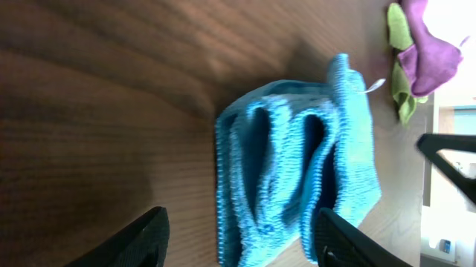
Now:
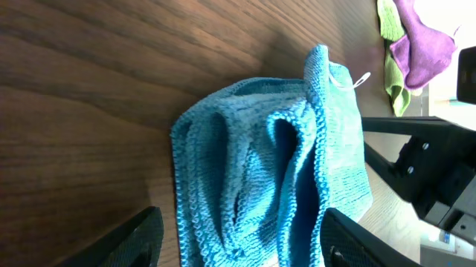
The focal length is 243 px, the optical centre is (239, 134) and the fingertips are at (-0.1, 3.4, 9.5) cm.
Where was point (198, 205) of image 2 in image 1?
[237, 185]
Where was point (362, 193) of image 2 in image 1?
[372, 187]
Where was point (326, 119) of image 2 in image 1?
[346, 117]
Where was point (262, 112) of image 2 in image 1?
[295, 109]
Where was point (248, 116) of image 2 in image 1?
[286, 111]
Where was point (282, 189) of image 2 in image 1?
[306, 176]
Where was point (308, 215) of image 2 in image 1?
[327, 198]
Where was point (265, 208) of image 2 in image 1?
[290, 193]
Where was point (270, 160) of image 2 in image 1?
[299, 150]
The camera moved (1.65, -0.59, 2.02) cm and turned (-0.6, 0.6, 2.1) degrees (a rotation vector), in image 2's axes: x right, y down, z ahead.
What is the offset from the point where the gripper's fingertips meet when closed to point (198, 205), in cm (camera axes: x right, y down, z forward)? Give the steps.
Same point in image 1: (237, 185)
Lens distortion: small
Corrected for the turn = (237, 185) rotated by (0.6, -0.6, -2.1) degrees = (236, 182)
Shift in x = 236 - 198 = 38 px
Pixels from centre = 236 - 239 = -3 px
Depth = (focal length × move right - pixels from centre × move ahead) / shift = (243 × 1.65 - (-3) × 2.02) / 38 = (400.95 - (-6.06)) / 38 = 407.01 / 38 = 10.7 cm
Right of the camera = (x - centre x) × depth / focal length = (198 - 239) × 10.7 / 243 = -1.8 cm
Down from the camera = (y - centre y) × depth / focal length = (205 - 134) × 10.7 / 243 = 3.1 cm
From the fingertips = (right, down, depth) - fingertips = (-1.8, 3.1, 10.7) - (-0.1, 3.4, 9.5) = (-1.7, -0.3, 1.2) cm
Is that point where the fingertips would close? maybe
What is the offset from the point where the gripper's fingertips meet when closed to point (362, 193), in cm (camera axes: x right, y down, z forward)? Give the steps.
Same point in image 1: (372, 187)
Lens distortion: small
Corrected for the turn = (372, 187) rotated by (0.6, -0.6, -2.1) degrees = (370, 179)
Shift in y = 179 - 193 = -14 px
Pixels from centre = 179 - 134 = 45 px
Depth = (focal length × move down - pixels from centre × move ahead) / shift = (243 × (-0.59) - 45 × 2.02) / (-14) = (-143.37 - 90.9) / (-14) = -234.27 / (-14) = 16.7 cm
Right of the camera ≈ 8.5 cm
Down from the camera ≈ 4.2 cm
From the fingertips = (right, down, depth) - fingertips = (8.5, 4.2, 16.7) - (-0.1, 3.4, 9.5) = (8.6, 0.8, 7.2) cm
Is that point where the fingertips would close? no
